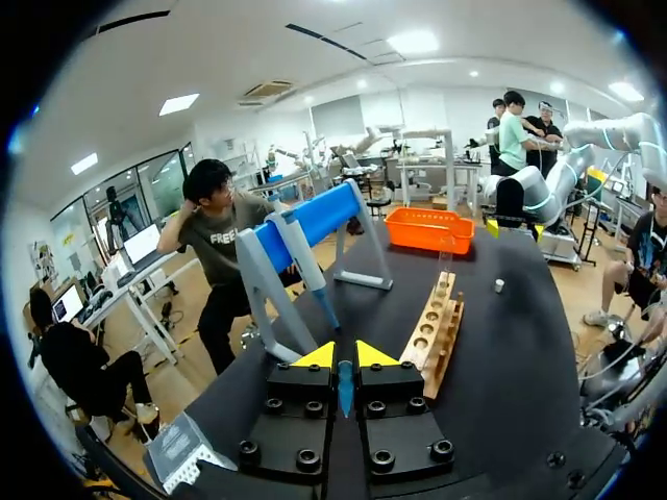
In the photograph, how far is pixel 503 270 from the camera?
20.46 inches

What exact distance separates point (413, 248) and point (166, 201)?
5872mm

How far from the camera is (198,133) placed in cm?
324.1

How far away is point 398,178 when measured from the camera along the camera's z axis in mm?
3878

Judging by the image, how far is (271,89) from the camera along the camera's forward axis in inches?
120.12

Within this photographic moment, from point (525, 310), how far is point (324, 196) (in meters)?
0.51

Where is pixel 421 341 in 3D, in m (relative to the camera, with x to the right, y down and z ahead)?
(0.116, 0.121, 0.303)

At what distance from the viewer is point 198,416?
27.6cm

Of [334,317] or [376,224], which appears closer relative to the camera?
[334,317]

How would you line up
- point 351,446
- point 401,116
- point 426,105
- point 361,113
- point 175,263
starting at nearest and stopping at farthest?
1. point 351,446
2. point 175,263
3. point 426,105
4. point 401,116
5. point 361,113

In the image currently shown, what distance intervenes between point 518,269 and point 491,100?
5171 millimetres

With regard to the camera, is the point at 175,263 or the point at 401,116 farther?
the point at 401,116

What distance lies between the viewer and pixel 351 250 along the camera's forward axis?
0.76 m

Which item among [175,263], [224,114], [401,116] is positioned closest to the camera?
[175,263]

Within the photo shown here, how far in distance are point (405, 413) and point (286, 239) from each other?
0.26 meters

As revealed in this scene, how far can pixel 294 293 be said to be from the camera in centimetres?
188.8

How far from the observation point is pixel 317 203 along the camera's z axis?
0.37m

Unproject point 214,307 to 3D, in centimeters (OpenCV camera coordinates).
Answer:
(-68.8, 25.0, 101.2)

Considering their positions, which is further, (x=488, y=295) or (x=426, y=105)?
(x=426, y=105)

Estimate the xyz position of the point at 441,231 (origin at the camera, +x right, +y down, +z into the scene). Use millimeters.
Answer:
(293, -87, 618)

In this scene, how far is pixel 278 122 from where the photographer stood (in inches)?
189.99

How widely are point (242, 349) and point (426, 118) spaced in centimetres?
548.0

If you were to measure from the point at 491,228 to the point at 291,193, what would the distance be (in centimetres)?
543.3
